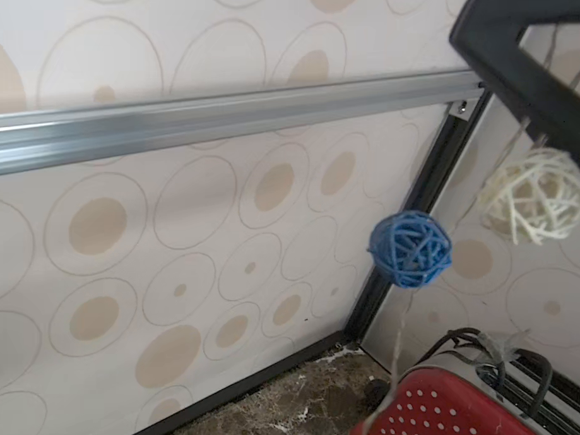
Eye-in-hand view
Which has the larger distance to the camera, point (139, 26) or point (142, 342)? Point (142, 342) sits farther back.
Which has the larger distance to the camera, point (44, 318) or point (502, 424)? Point (502, 424) sits farther back.
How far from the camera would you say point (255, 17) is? Point (255, 17) sits about 15.0 inches away.
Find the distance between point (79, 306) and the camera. Roughly 15.2 inches from the viewpoint.
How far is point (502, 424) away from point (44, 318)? About 18.7 inches, straight-line.
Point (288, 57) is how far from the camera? It's 17.0 inches away.
